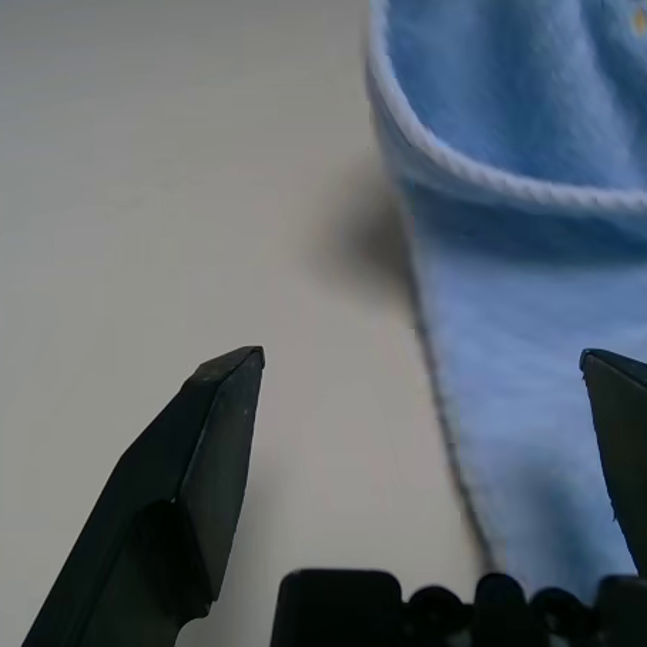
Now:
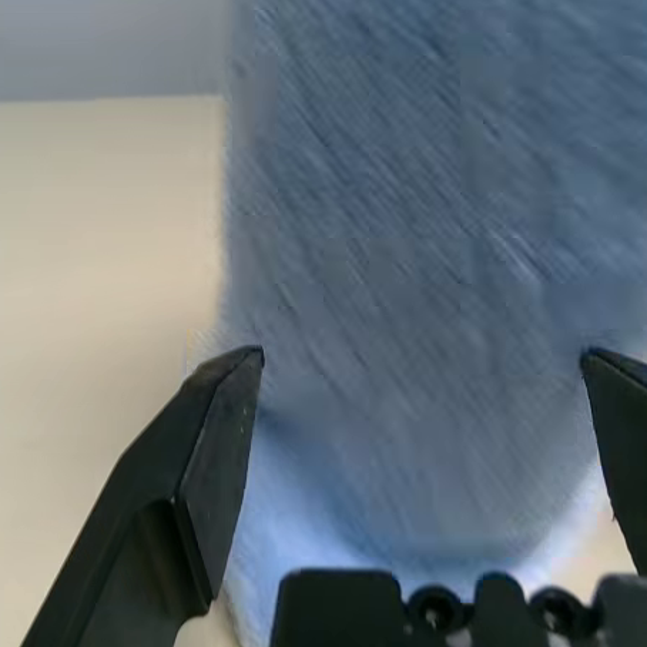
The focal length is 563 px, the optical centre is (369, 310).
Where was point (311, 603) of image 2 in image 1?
on the gripper
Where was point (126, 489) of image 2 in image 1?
on the gripper
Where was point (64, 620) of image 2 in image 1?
on the gripper
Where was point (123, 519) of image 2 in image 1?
on the gripper
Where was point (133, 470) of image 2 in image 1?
on the gripper
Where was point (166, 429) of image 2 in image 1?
on the gripper
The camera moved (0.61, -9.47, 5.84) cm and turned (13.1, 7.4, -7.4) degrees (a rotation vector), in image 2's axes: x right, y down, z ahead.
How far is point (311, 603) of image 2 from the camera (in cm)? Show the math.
Match in image 1: it moves with the camera, so can't triangulate
Depth by eye ≈ 6.1 cm
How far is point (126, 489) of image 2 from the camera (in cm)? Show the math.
Match in image 1: it moves with the camera, so can't triangulate
Depth by eye ≈ 7.5 cm
